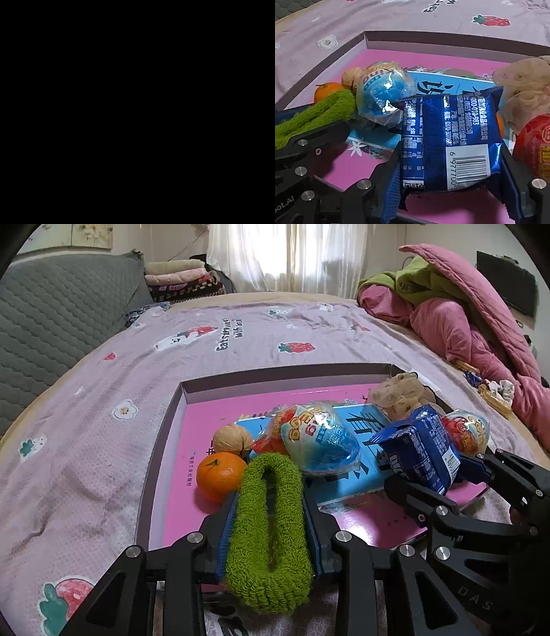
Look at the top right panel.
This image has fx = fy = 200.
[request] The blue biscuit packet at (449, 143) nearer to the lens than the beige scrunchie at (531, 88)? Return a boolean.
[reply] true
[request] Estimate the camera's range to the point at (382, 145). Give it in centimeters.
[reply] 16.4
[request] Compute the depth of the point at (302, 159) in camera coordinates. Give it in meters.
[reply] 0.101
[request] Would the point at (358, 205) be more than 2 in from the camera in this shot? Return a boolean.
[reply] true
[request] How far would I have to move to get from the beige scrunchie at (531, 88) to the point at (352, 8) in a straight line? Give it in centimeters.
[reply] 49.2
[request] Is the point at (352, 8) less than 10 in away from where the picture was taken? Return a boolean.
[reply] false
